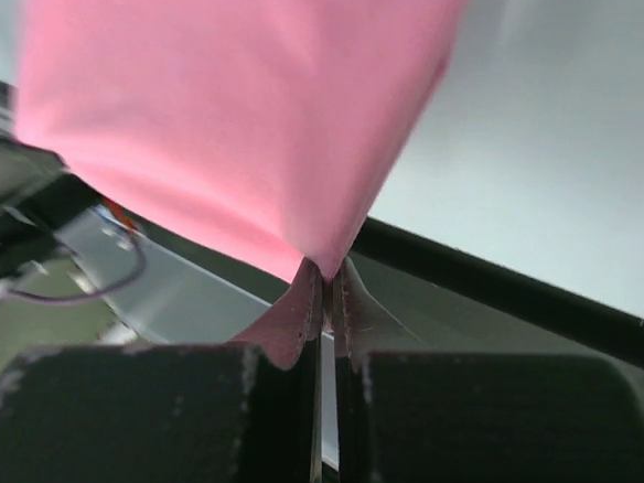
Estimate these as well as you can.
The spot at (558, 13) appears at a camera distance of 14.3 cm.
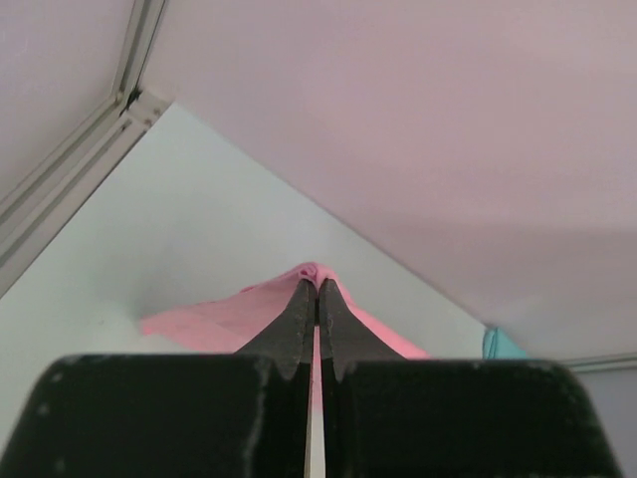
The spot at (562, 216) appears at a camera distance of 65.4 cm.
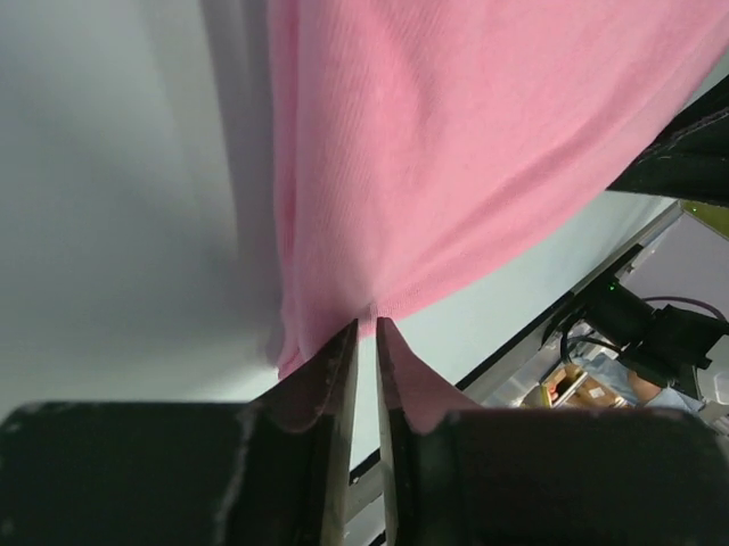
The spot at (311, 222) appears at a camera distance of 11.2 cm.
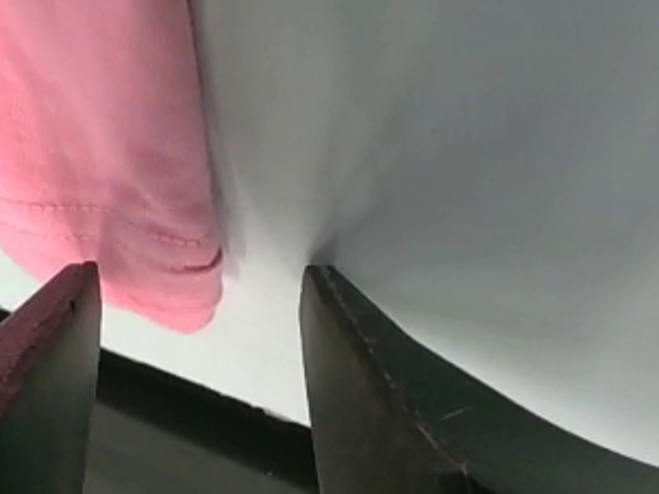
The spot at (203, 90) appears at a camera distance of 14.5 cm.
